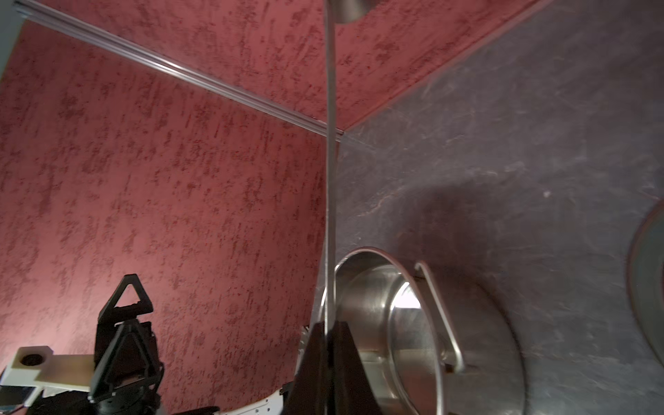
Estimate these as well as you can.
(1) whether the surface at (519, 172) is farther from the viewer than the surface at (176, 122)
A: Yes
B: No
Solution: B
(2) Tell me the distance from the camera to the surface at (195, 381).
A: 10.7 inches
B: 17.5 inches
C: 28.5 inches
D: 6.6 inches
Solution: C
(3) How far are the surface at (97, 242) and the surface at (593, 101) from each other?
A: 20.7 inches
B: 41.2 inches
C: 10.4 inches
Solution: B
